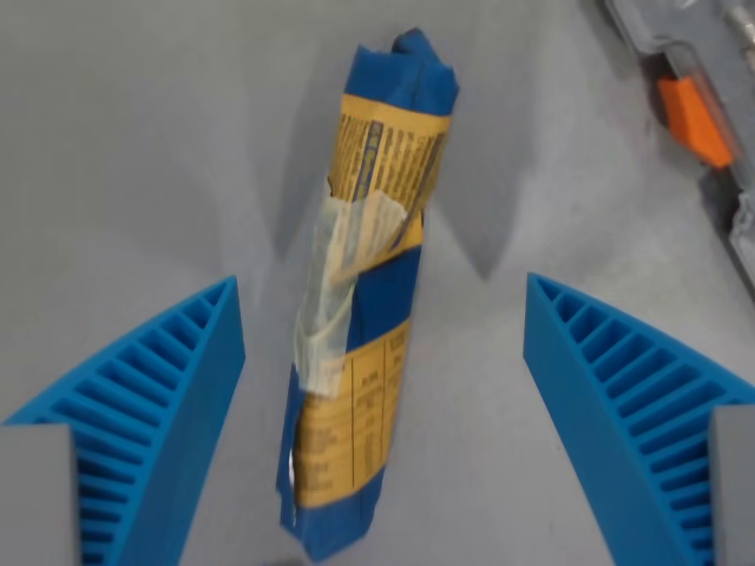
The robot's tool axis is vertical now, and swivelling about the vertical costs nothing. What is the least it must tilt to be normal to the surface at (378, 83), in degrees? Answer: 42
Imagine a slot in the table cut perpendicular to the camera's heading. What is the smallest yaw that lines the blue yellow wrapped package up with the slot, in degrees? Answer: 81
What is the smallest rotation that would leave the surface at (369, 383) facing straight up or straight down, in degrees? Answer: 50
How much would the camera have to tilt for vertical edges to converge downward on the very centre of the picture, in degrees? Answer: 20
